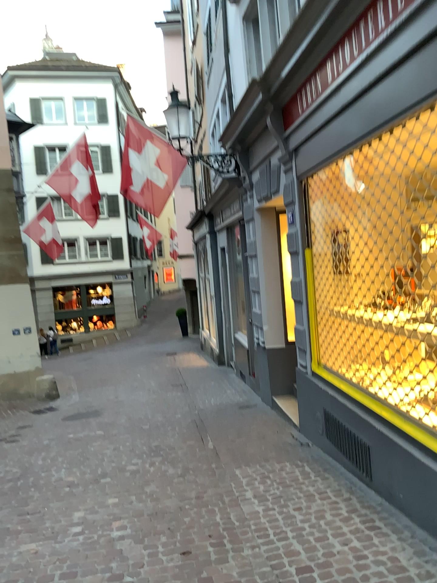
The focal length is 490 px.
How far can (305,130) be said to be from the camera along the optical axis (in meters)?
4.53

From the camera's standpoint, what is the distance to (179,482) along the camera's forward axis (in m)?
4.47

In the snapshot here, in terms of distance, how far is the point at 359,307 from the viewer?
14.0 feet

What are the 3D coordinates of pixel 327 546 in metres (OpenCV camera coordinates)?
(0.70, 1.65, 3.07)

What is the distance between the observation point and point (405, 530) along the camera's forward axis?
314 cm

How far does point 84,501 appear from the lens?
4.25 metres

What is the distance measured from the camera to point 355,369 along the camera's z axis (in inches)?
177

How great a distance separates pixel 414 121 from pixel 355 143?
0.70 meters

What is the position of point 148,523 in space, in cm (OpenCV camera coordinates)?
(-53, 181, 367)

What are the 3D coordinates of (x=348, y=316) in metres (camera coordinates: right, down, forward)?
(1.22, 0.29, 4.53)

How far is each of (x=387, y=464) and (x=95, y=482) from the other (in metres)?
2.74

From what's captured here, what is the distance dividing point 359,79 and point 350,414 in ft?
8.70

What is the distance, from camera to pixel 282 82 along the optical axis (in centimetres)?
465

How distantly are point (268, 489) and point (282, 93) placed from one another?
370 centimetres

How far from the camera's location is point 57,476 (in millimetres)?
4965

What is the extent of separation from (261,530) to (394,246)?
222 cm

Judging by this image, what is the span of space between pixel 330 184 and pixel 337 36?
127 cm

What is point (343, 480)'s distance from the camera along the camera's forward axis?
413 centimetres
